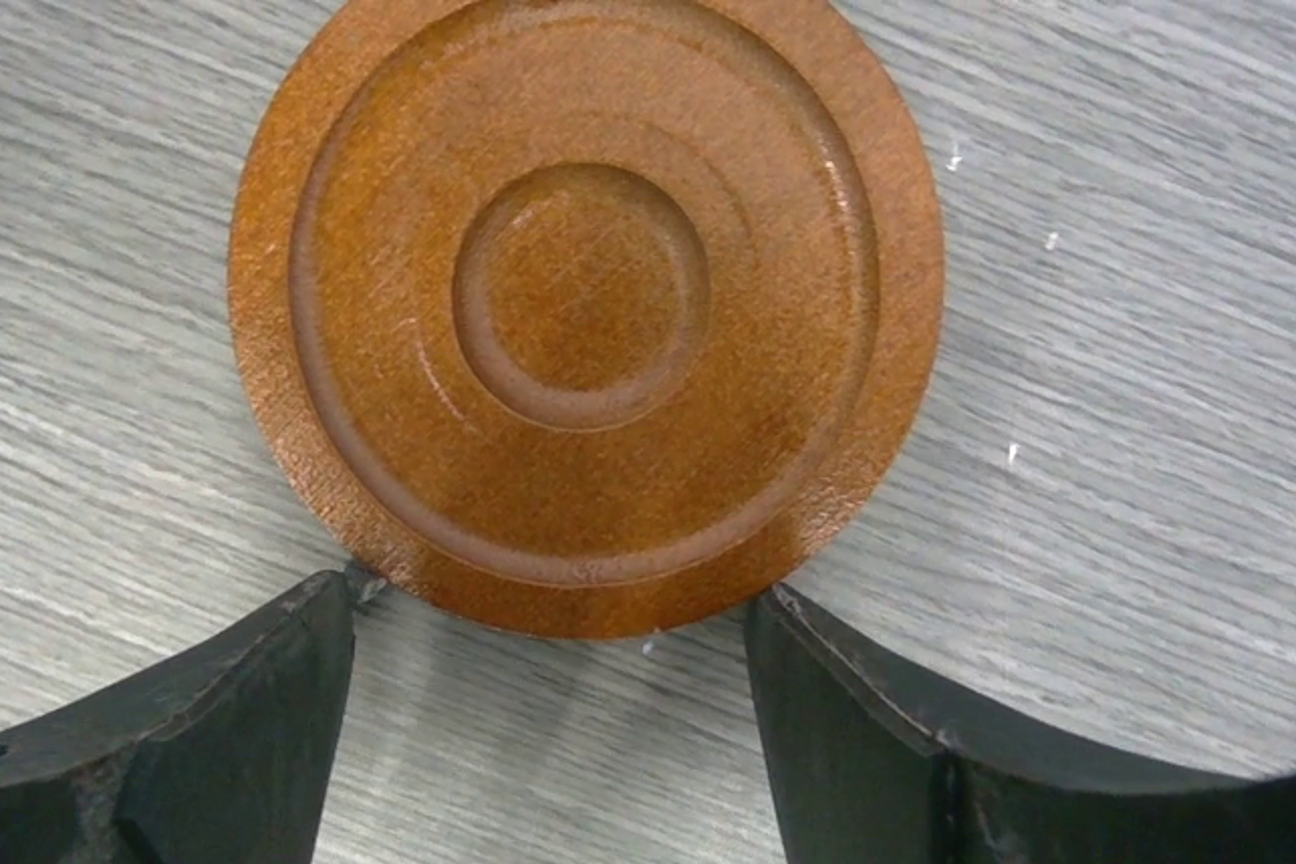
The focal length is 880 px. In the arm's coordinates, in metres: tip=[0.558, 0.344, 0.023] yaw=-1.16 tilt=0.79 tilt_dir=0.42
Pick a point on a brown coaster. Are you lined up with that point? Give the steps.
Brown coaster: pixel (589, 230)
Spot straight below the gripper: (546, 599)
Offset right in the picture ~ 0.008 m
Offset up in the picture ~ 0.060 m
Picture right, in the arm's axes = (cos(yaw), sin(yaw)) = (cos(-1.16), sin(-1.16)) = (0.399, -0.917)
Picture up, in the arm's axes = (-sin(yaw), cos(yaw)) = (0.917, 0.399)
Move = offset right * picture right + offset up * picture up = 0.008 * (0.399, -0.917) + 0.060 * (0.917, 0.399) = (0.058, 0.017) m
New position = tip + move = (0.558, 0.344) + (0.058, 0.017) = (0.616, 0.361) m
Distance to move = sqrt(0.058**2 + 0.017**2) = 0.060 m
Lined up (within 0.02 m)? 0.060 >= 0.02, so no
